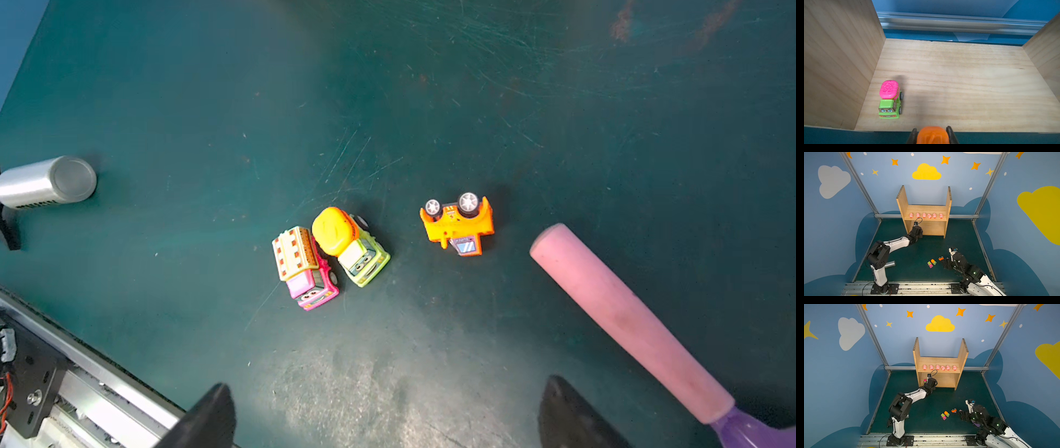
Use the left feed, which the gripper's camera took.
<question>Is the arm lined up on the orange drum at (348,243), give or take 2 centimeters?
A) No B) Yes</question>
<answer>A</answer>
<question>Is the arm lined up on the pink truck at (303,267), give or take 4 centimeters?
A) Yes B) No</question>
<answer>B</answer>
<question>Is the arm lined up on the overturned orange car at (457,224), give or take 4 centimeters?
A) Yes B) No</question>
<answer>B</answer>
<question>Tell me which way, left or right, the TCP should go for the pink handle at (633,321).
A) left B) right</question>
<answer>B</answer>
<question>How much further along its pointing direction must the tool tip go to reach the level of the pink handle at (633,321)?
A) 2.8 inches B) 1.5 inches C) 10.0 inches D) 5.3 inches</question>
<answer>A</answer>
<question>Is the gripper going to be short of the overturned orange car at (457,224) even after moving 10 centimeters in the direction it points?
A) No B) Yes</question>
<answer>B</answer>
